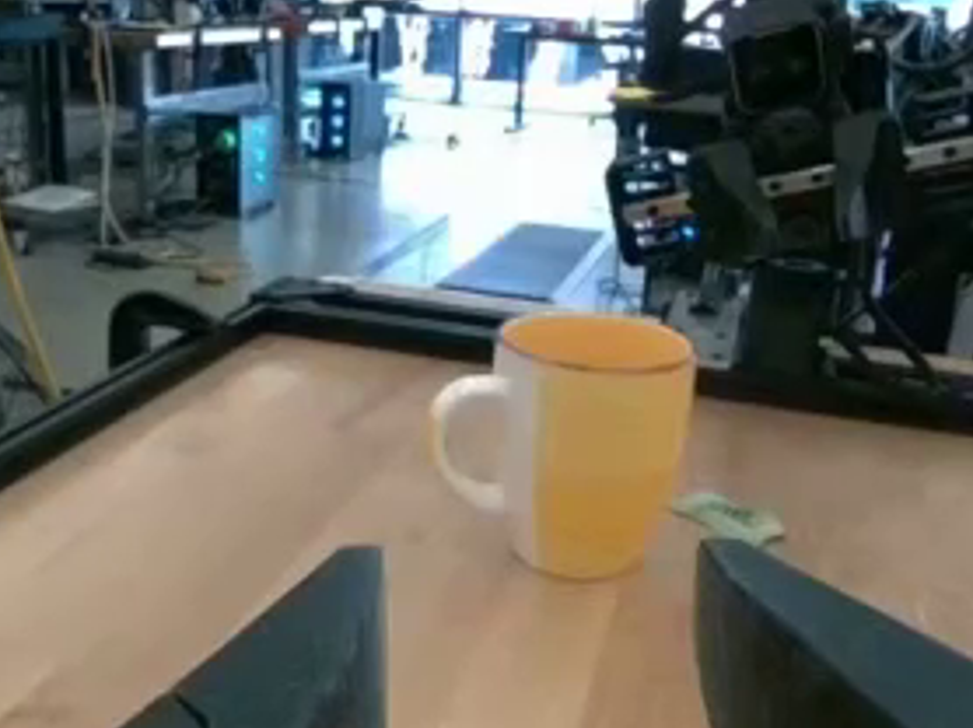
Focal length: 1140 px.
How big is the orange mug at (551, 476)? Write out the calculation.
Physical size ≈ 11.9 cm
Endpoints: (538, 569), (575, 313)
Apparent size = √((575 - 538)² + (569 - 313)²) = 259 px
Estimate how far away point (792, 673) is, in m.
0.083
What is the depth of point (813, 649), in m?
0.080
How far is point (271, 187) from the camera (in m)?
5.277
